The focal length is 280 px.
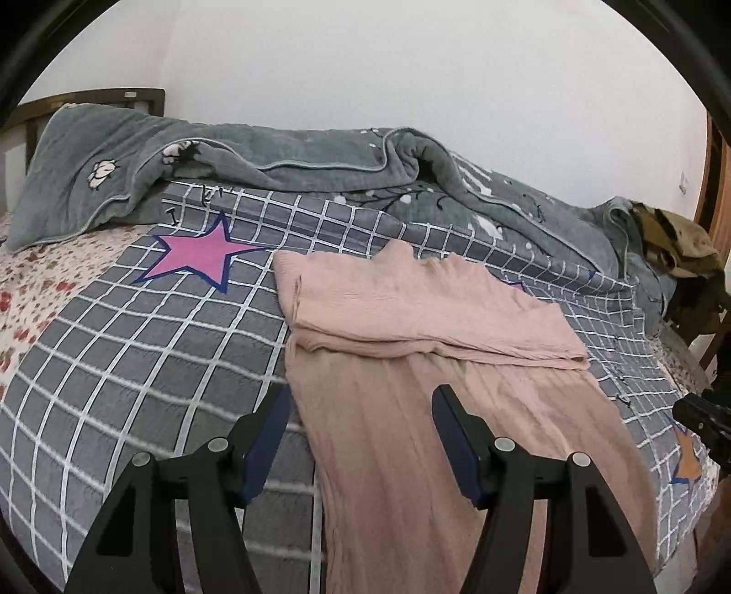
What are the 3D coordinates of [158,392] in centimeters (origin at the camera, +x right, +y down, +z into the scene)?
(-13.7, 5.0, 15.0)

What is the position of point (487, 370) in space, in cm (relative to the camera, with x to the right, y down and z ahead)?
(11.5, 4.8, 23.7)

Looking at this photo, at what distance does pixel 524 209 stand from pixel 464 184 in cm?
15.2

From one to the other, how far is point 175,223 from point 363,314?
0.337m

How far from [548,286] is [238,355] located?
55.8 cm

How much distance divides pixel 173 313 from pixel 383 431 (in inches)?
7.99

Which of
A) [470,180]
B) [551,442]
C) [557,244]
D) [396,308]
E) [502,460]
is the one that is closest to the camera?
[502,460]

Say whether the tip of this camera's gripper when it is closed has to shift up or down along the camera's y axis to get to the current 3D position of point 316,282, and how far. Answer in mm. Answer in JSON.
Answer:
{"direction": "up", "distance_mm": 69}

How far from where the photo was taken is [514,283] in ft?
1.479

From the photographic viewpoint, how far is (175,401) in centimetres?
14.9

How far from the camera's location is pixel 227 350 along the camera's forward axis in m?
0.198

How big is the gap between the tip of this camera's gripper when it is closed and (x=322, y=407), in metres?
0.053

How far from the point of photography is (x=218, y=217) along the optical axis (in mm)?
360

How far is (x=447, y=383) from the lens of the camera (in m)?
0.213

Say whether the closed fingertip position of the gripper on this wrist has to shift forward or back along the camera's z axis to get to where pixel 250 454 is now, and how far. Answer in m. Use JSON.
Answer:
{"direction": "back", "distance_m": 0.061}

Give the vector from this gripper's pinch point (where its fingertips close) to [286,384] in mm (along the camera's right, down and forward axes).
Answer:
(-52, 12, 58)

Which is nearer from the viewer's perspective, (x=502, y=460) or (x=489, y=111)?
(x=502, y=460)

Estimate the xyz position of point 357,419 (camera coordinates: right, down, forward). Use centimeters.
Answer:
(-0.3, 6.4, 17.1)

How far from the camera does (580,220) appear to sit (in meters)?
0.549

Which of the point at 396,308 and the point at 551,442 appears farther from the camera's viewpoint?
the point at 396,308

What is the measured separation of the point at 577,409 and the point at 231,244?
1.480 ft

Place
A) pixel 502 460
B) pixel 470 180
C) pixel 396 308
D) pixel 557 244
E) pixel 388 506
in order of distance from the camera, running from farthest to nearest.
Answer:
pixel 470 180 → pixel 557 244 → pixel 396 308 → pixel 388 506 → pixel 502 460

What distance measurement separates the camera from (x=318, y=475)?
0.140 meters

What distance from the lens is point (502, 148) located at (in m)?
0.684

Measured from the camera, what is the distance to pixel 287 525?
4.48 inches

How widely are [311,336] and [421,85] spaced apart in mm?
826

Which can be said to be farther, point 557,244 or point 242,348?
point 557,244
